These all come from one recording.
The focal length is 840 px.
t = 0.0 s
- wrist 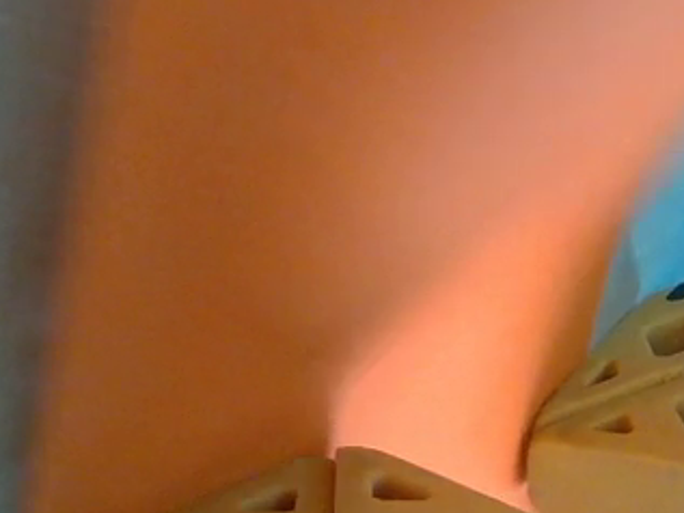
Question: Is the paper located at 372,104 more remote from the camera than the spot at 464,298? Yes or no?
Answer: No.

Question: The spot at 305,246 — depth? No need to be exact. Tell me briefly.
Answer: It's roughly 78 mm from the lens.

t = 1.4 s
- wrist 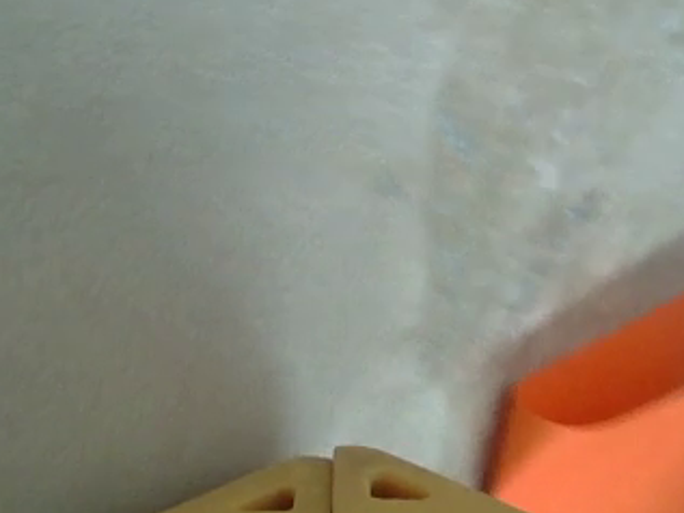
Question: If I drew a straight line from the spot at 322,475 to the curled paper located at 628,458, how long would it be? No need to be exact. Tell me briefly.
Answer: Estimated: 94 mm.

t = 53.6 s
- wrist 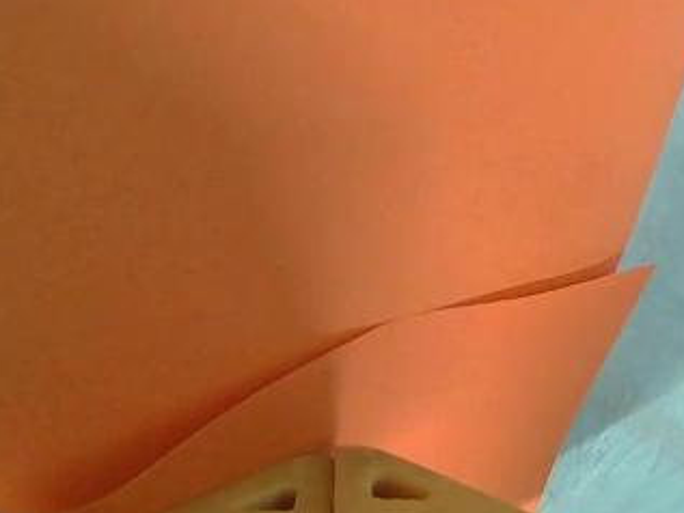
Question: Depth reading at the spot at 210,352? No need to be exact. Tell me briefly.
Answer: Depth: 74 mm.

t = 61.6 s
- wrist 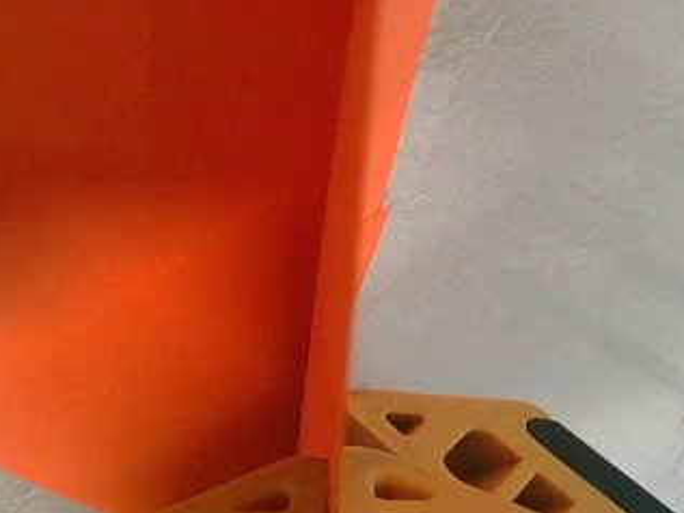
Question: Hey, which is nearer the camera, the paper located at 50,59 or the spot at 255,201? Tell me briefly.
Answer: The paper located at 50,59, I think.

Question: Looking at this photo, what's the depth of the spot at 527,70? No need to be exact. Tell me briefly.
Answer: That's 165 mm.

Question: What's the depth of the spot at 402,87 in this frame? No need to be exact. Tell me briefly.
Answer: 140 mm, roughly.

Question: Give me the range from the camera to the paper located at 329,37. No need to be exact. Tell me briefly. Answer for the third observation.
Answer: Roughly 67 mm from the viewpoint.

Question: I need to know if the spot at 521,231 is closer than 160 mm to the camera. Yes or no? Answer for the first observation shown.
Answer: Yes.

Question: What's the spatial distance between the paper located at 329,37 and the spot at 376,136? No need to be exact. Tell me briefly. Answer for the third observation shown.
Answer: The distance is about 13 mm.

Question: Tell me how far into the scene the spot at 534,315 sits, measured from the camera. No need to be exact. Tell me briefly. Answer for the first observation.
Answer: Depth: 122 mm.

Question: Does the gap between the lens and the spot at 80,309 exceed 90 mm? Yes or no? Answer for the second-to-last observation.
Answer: No.

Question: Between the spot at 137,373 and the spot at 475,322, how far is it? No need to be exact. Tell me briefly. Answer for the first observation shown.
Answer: It comes to 52 mm.

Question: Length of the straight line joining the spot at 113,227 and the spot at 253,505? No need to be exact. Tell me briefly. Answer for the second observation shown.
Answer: 29 mm

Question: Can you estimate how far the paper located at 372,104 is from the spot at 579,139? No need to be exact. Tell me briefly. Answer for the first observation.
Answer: Around 44 mm.

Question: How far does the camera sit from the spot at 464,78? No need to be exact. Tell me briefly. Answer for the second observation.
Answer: Estimated at 104 mm.

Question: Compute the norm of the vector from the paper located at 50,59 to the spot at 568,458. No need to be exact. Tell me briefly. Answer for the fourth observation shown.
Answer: Approximately 112 mm.

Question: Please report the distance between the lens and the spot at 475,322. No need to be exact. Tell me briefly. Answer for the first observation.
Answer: Looks like 109 mm.

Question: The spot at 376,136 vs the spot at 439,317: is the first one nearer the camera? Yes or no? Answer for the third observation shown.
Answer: Yes.

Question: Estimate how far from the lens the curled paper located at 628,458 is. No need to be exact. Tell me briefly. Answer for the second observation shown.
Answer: That's 161 mm.

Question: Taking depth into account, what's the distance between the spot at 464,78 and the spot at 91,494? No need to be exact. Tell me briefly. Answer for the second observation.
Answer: 64 mm or so.

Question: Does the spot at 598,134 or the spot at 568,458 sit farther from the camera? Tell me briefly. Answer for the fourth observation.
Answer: It would be the spot at 598,134.

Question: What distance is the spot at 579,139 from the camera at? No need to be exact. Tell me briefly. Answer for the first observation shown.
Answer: The camera is 110 mm from the spot at 579,139.

